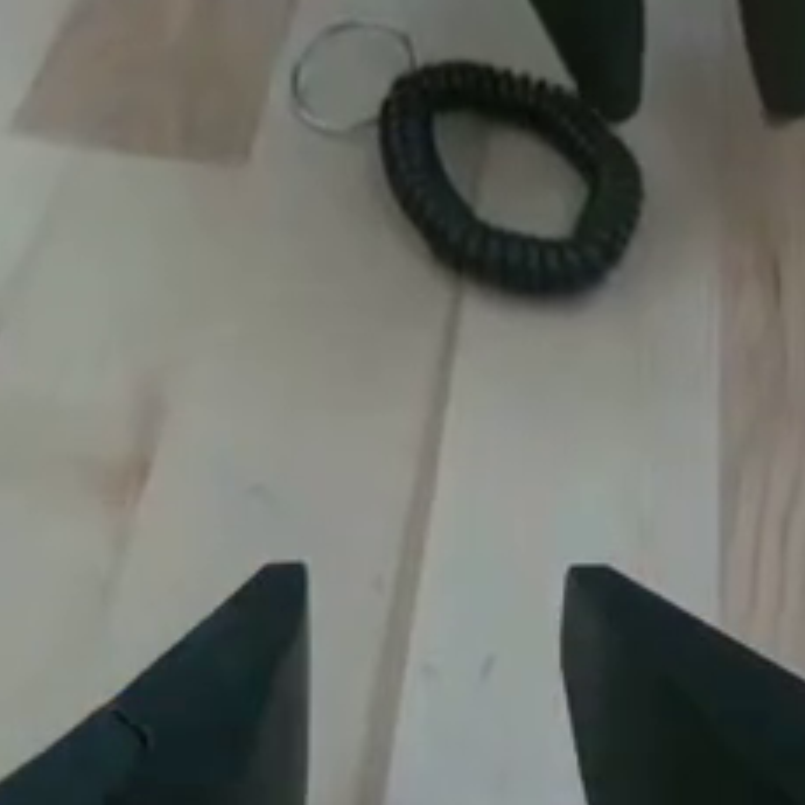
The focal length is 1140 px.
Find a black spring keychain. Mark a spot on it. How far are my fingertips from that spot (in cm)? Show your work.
Where the fingertips would meet: pixel (438, 604), depth: about 10.9 cm
Black spring keychain: pixel (509, 260), depth: about 19.1 cm
Ahead = object depth - fingertip depth = 19.1 - 10.9 = 8.2 cm
Right of the fingertips: about 2.0 cm
Down from the fingertips: about -4.4 cm
Distance = sqrt(ahead^2 + right^2 + down^2) = sqrt(8.2^2 + 2.0^2 + (-4.4)^2) = 9.5 cm
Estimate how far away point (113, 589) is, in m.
0.163
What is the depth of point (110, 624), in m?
0.161
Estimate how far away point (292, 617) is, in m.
0.092
